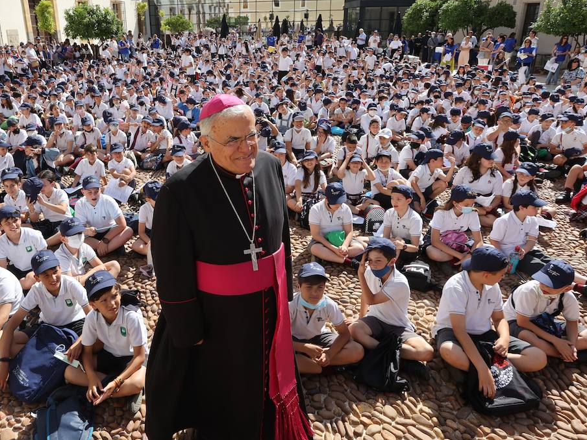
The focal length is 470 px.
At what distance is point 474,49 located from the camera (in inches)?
885

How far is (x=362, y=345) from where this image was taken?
4338 millimetres

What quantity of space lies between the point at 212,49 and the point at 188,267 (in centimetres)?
2708

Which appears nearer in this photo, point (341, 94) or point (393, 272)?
point (393, 272)

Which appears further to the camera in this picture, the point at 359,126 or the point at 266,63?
the point at 266,63

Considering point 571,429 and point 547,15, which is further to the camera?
point 547,15

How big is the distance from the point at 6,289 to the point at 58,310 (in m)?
0.57

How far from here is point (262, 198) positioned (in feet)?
8.60

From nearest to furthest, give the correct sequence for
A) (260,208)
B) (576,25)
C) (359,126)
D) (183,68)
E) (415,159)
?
(260,208), (415,159), (359,126), (576,25), (183,68)

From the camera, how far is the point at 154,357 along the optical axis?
2.91 m

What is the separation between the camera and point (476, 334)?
431 centimetres

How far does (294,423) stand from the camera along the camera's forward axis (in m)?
2.94

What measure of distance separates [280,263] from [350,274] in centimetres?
349

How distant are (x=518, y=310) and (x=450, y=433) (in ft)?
4.73

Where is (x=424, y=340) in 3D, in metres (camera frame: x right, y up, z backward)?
(1.19, -1.11, -4.42)

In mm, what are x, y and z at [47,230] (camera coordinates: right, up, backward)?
(-3518, -153, -6485)

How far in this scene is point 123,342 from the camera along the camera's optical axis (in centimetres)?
390

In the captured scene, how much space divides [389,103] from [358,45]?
14.3m

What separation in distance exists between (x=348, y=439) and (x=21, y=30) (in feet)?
91.6

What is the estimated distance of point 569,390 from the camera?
425cm

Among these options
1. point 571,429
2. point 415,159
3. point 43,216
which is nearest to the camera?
point 571,429

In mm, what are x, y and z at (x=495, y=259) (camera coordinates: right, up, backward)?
(1663, -332, -4032)

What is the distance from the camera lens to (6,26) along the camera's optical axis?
22926 mm
